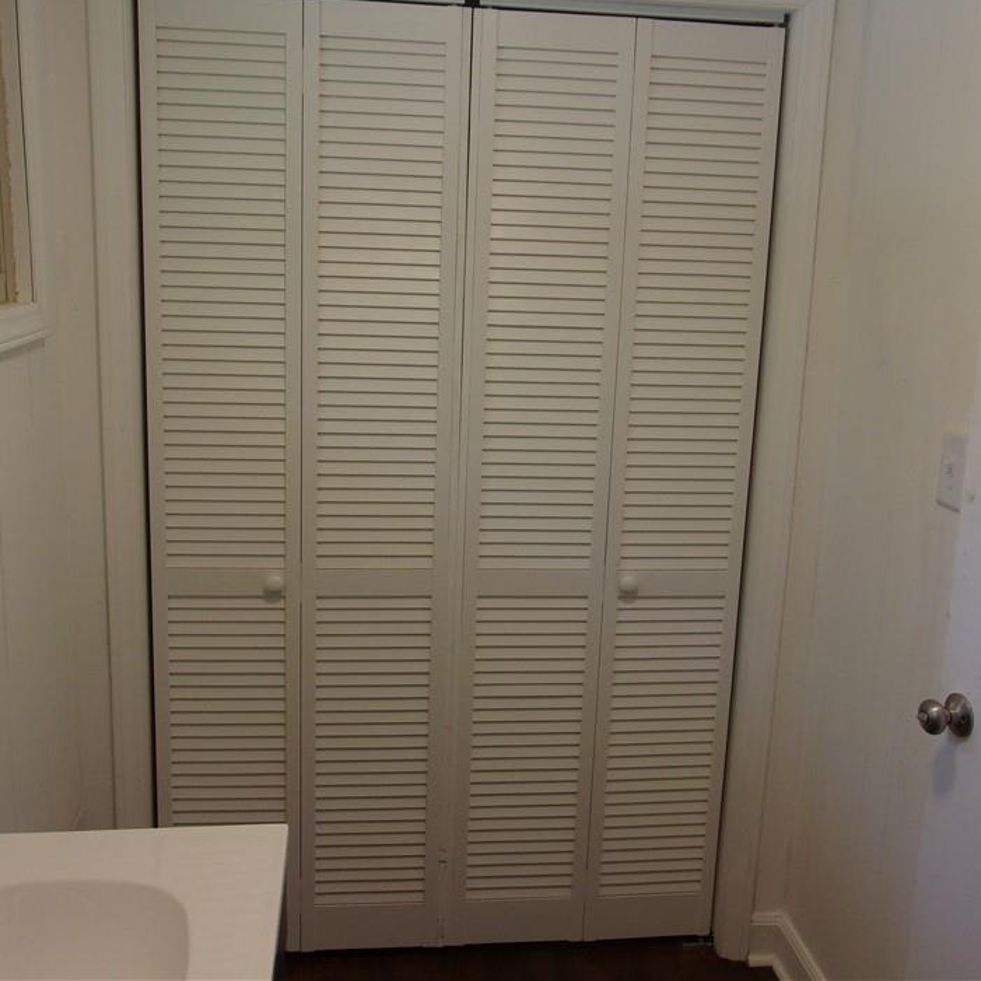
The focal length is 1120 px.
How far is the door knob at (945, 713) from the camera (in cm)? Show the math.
Opposite edges: (916, 715), (974, 715)
Actual size ≈ 8.8 cm
Size in pixels = 974 − 916 = 58 px
Distance = focal length × actual size / size in pixels = 1120 × 8.8 / 58 = 169.9 cm
